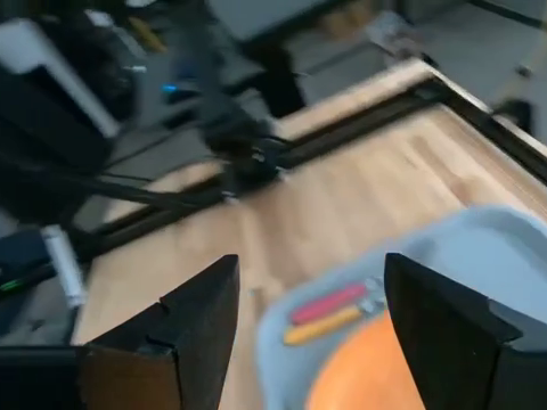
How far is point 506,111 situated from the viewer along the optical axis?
543mm

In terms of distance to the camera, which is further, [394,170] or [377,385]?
[394,170]

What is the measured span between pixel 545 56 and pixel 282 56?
1.956 m

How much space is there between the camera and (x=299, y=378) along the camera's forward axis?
1.348 ft

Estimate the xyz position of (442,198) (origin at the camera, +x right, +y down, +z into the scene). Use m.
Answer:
(0.236, -0.009, 0.508)

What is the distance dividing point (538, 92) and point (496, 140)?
1778 millimetres

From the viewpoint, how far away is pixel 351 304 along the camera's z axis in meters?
0.446

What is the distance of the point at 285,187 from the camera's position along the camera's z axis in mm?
665

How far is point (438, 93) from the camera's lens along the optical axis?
2.158 ft

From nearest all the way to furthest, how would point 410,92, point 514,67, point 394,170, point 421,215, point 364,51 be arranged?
1. point 421,215
2. point 394,170
3. point 410,92
4. point 514,67
5. point 364,51

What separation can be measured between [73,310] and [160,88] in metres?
0.712

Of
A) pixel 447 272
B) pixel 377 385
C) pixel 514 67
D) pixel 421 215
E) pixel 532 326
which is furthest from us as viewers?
pixel 514 67

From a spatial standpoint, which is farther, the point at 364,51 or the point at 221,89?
the point at 364,51

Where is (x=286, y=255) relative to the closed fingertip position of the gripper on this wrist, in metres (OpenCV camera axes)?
(0.007, 0.057, 0.440)

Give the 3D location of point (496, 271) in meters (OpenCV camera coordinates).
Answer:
(0.249, 0.074, 0.404)

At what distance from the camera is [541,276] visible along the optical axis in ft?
1.255

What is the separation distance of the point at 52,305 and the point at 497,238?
2.037 meters

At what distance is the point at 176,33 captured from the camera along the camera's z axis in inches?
24.79

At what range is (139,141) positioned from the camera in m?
3.261

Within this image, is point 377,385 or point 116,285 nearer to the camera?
point 377,385

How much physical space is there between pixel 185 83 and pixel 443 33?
2.471 meters

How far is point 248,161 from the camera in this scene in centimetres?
66.9

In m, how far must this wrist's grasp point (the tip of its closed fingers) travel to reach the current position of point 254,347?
0.390

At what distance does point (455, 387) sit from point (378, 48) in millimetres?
2822

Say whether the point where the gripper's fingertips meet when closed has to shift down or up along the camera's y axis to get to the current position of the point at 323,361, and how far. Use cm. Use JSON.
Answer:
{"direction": "down", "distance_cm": 15.8}

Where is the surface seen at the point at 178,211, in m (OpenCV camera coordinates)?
(-0.183, 0.012, 0.713)

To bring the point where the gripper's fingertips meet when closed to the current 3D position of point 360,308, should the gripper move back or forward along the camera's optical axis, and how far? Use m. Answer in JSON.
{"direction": "forward", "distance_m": 0.329}
